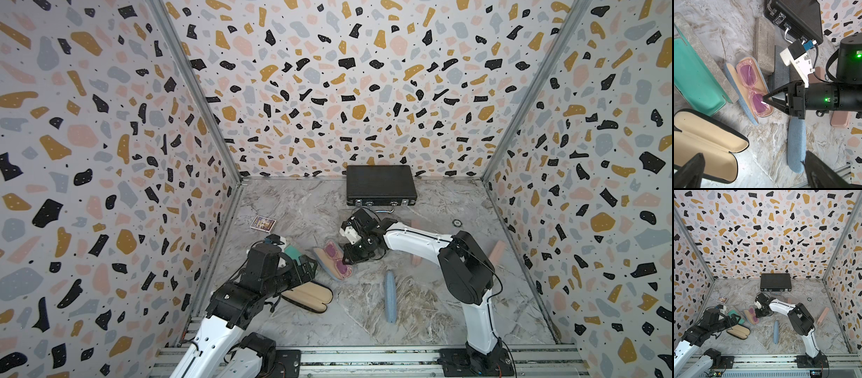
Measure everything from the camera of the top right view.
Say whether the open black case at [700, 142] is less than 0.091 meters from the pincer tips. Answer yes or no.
No.
